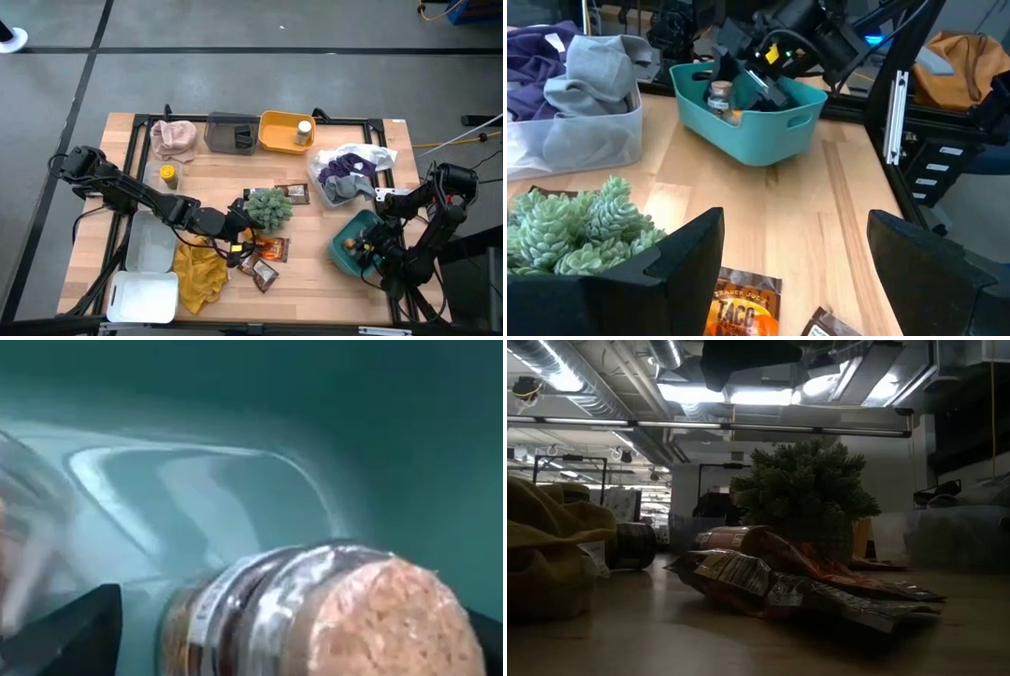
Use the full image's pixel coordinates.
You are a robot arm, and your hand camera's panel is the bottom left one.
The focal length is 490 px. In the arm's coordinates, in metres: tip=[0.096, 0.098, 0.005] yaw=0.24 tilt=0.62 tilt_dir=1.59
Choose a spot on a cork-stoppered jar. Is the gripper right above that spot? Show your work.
Cork-stoppered jar: at (342, 656)
Where the gripper would land: (263, 605)
Error right in the image ~ 0.000 m
Error up in the image ~ -0.010 m
Image right, in the arm's axes = (cos(yaw), sin(yaw)) = (cos(0.24), sin(0.24)) = (0.971, 0.238)
Image up, in the arm's axes = (-sin(yaw), cos(yaw)) = (-0.238, 0.971)
Move = error right * image right + error up * image up = 0.000 * (0.971, 0.238) + (-0.010) * (-0.238, 0.971) = (0.002, -0.010) m
New position = tip + move = (0.096, 0.098) + (0.002, -0.010) = (0.098, 0.088) m
Distance to move = sqrt(0.002**2 + (-0.010)**2) = 0.010 m
Lined up (within 0.02 m)? 0.010 < 0.02, so yes
